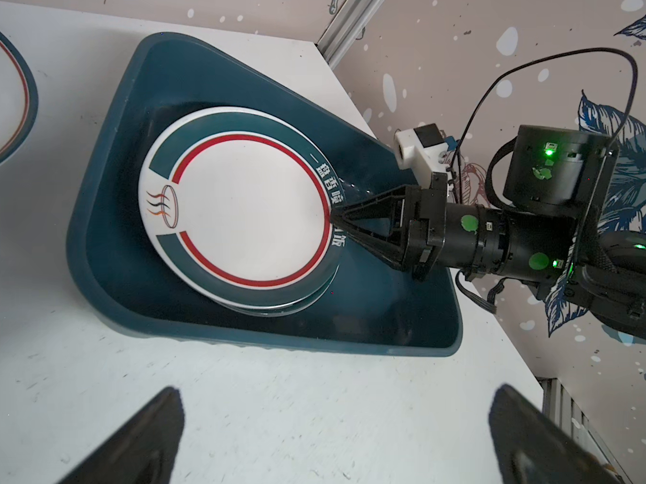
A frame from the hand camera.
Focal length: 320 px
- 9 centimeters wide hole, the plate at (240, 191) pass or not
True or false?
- False.
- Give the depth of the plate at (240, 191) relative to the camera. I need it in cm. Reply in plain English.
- 30.3 centimeters.
